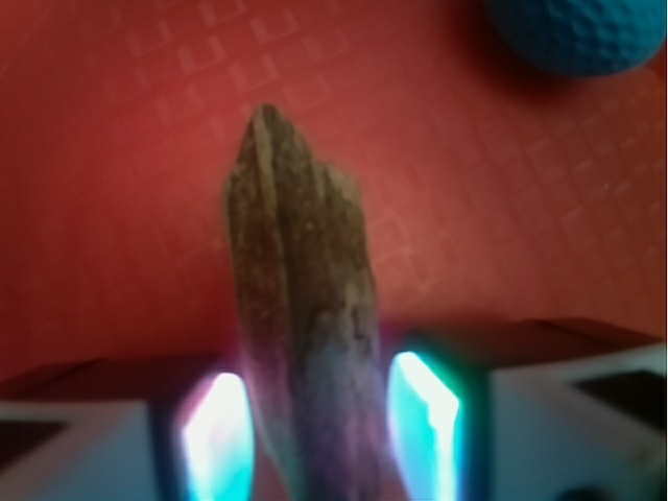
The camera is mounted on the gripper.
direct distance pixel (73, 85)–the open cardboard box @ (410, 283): Open cardboard box not visible
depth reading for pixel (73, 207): 0.063 metres
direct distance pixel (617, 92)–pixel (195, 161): 0.097 metres
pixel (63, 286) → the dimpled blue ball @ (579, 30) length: 0.102 metres
